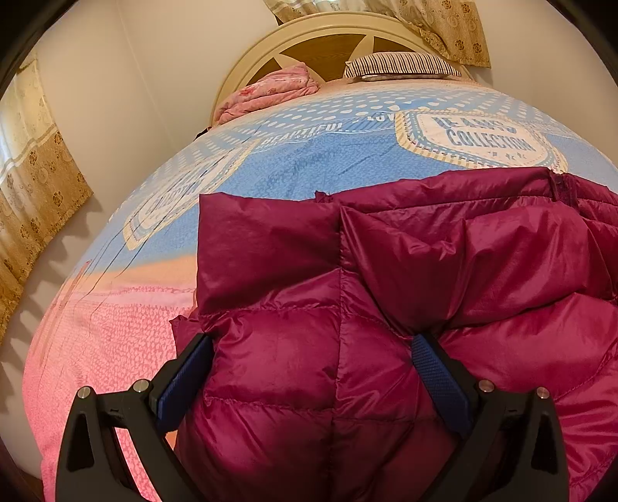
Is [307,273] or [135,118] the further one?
[135,118]

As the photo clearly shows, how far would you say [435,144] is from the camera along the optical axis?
24.9 centimetres

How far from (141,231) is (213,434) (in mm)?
377

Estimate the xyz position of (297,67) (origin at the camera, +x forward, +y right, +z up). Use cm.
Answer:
(105.7, -7.4, 117.2)

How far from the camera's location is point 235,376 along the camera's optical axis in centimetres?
8.2

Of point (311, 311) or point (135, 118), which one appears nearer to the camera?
point (311, 311)

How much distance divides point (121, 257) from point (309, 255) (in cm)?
34.8

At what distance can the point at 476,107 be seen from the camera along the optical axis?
0.366m

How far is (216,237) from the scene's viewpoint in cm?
9.7

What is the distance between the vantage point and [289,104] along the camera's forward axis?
31.24 inches

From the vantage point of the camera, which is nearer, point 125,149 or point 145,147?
point 125,149

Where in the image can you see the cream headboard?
(329, 34)

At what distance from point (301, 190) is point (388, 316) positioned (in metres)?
0.179

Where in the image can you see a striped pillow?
(401, 65)

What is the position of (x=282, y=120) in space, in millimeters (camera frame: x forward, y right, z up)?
(556, -75, 391)

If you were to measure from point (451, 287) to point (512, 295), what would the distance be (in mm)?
35

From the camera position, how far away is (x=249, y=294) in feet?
0.327

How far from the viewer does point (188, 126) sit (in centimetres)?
150.3

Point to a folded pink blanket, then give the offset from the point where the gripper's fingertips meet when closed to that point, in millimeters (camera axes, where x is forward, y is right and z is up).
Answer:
(270, 92), offset (790, -191, 865)

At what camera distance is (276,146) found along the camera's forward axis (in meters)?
0.376
